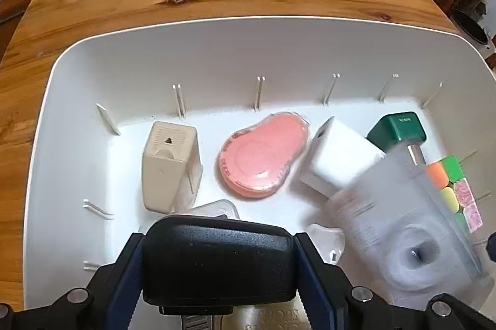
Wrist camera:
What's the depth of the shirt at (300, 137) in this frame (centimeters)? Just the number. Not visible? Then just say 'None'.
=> None
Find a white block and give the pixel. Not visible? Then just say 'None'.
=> (336, 157)
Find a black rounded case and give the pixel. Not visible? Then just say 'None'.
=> (216, 264)
